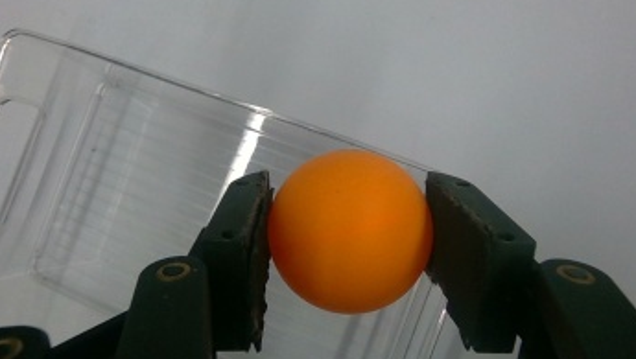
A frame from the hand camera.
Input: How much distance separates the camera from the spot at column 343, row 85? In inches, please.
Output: roughly 10.3 inches
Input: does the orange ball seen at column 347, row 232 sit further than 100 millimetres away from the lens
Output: nope
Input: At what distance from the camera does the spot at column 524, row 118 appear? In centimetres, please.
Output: roughly 24.5 centimetres
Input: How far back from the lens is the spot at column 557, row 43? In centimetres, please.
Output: roughly 24.4 centimetres
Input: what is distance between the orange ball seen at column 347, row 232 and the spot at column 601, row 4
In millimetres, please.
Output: roughly 262 millimetres
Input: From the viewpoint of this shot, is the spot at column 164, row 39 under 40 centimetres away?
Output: yep
